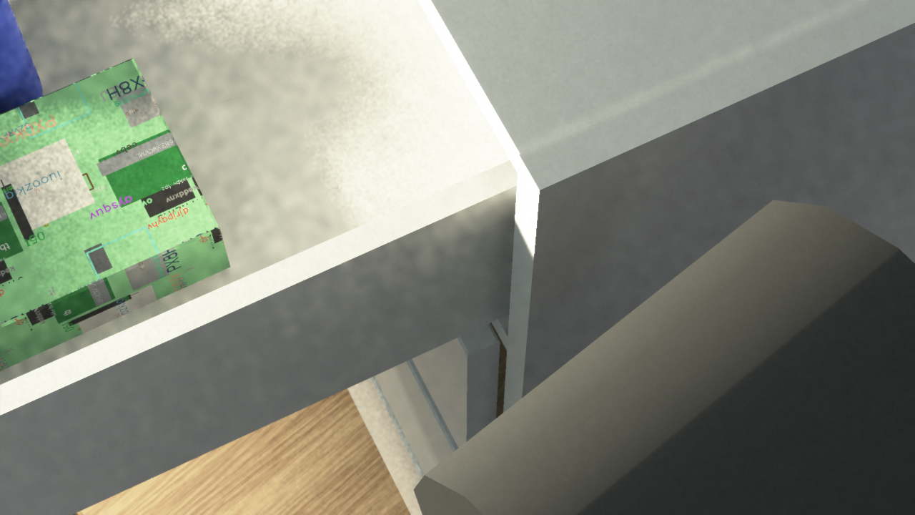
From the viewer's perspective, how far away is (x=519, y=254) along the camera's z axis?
20.37 inches

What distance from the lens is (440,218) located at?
501 millimetres

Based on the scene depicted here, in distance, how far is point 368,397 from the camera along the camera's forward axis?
89.8 centimetres

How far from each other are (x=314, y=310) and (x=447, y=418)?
0.606ft

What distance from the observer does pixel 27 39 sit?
0.627 metres

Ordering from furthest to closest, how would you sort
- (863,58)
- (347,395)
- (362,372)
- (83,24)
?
(347,395) → (83,24) → (362,372) → (863,58)

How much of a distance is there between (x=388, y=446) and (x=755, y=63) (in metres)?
0.463

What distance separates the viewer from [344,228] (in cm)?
59.6

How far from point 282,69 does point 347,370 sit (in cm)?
11.8

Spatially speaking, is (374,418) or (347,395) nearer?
(374,418)

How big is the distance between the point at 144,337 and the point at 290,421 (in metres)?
0.496

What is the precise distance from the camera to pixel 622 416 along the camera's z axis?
39.3 centimetres

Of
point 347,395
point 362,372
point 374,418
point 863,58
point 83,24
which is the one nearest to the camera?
point 863,58

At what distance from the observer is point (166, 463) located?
55.9cm

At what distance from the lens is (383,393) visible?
2.744 ft

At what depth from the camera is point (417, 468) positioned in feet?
2.751

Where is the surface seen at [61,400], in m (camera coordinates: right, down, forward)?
(-0.106, 0.038, 0.486)

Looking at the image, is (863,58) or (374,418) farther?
(374,418)

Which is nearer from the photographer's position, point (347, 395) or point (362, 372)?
point (362, 372)

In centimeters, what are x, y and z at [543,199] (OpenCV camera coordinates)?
(2.2, -1.5, 47.2)

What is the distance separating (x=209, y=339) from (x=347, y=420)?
486mm

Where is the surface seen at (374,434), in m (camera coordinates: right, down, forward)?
(-0.043, 0.091, 0.940)
